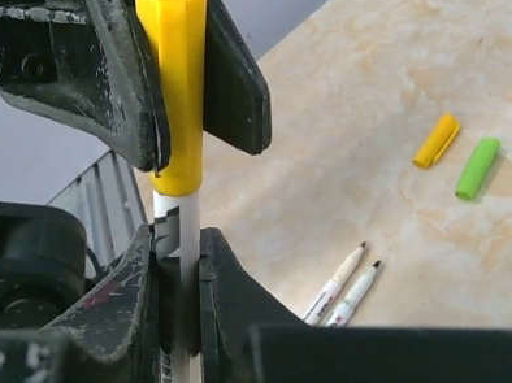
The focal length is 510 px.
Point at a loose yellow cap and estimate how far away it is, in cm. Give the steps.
Location: (437, 139)
Opposite edges: (419, 168), (454, 117)
Size in pixels = √((454 - 419)² + (168 - 117)²) = 62 px
Real size ≈ 4.3 cm
Depth = focal length × real size / size in pixels = 510 × 4.3 / 62 = 35.4 cm
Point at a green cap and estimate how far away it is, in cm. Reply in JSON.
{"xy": [477, 168], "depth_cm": 30.9}
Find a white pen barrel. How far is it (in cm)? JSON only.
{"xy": [176, 226], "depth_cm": 10.9}
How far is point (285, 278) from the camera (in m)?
0.36
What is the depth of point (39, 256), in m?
0.32
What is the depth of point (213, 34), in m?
0.09
